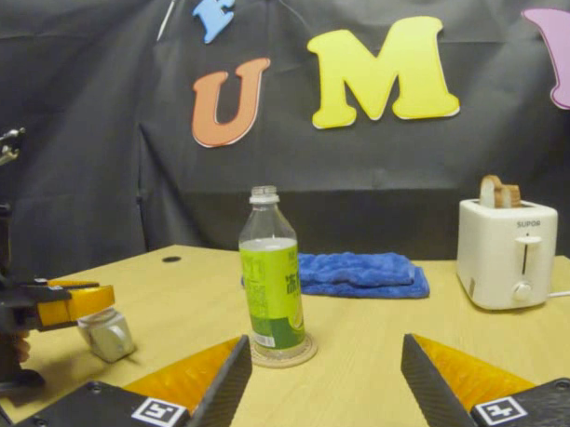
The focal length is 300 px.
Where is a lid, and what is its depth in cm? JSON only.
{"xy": [264, 196], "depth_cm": 29.5}
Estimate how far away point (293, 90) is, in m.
0.739
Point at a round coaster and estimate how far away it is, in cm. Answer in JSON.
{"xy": [306, 354], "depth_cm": 30.2}
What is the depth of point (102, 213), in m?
0.912
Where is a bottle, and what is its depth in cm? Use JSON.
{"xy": [269, 236], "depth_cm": 28.5}
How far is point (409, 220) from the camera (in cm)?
61.3
